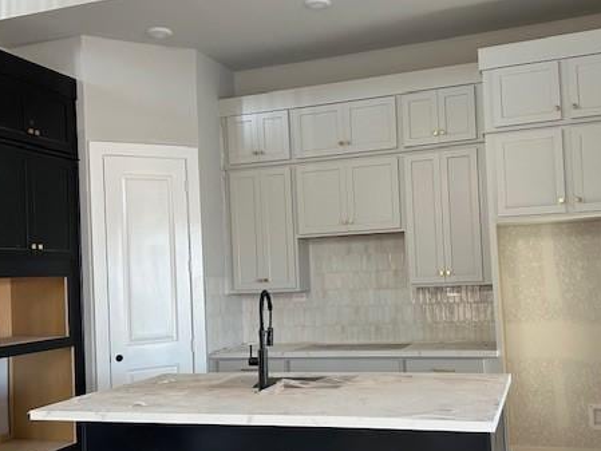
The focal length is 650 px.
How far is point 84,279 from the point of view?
434 cm

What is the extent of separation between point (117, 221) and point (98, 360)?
91cm

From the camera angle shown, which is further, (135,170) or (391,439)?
(135,170)

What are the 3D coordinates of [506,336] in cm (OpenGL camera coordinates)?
(144, -78, -443)

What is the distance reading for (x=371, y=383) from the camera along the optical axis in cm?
282

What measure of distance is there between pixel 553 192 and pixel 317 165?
65.5 inches

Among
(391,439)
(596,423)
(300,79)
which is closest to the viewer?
(391,439)

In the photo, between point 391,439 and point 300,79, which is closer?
point 391,439

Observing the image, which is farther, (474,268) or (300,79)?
(300,79)

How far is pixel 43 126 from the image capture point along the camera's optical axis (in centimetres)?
415

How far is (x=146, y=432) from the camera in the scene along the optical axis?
269 cm

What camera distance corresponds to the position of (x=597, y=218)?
4.10 m

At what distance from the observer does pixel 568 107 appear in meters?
3.80

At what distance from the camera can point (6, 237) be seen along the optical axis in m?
3.77

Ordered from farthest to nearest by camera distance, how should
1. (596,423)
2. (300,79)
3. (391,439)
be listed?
(300,79), (596,423), (391,439)

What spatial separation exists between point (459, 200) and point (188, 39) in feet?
7.10

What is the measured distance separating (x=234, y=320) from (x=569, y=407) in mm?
2513

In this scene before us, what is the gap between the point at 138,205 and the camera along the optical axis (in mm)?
4494

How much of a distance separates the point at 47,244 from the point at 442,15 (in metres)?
2.88

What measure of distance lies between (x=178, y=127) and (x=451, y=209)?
78.3 inches

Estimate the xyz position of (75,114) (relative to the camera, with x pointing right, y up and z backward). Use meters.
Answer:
(-1.48, 0.73, -4.44)

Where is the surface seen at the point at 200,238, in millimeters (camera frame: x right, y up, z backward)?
(-702, -97, -4639)

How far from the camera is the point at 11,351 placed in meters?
3.78
